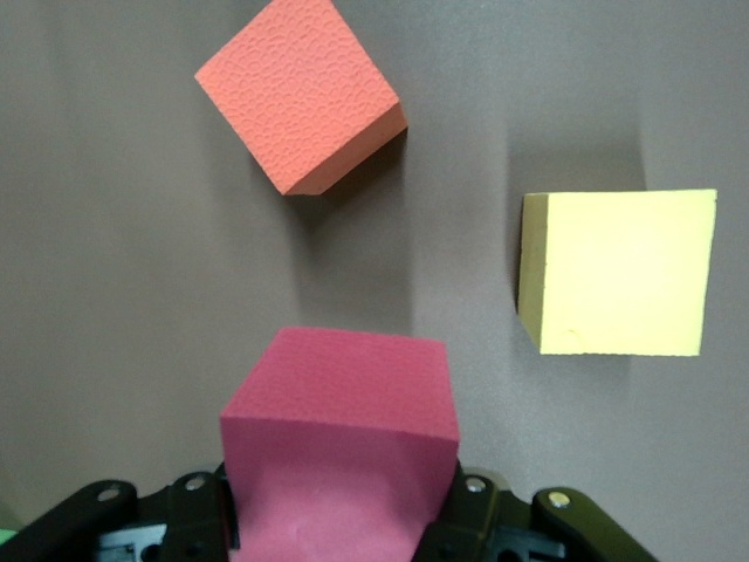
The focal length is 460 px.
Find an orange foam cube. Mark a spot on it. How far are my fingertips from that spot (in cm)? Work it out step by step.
Where the fingertips would meet: at (349, 457), depth ≈ 16.4 cm
Orange foam cube: at (300, 94), depth ≈ 17.6 cm
Ahead = object depth - fingertip depth = 17.6 - 16.4 = 1.2 cm
Right of the fingertips ≈ -2.0 cm
Down from the fingertips ≈ -13.7 cm
Straight-line distance = sqrt(ahead^2 + right^2 + down^2) = sqrt(1.2^2 + (-2.0)^2 + (-13.7)^2) = 13.9 cm
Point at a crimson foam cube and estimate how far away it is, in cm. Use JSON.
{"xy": [339, 444], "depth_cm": 10.8}
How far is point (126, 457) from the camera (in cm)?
29.1
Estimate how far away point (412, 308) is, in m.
0.247
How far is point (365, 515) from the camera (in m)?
0.115
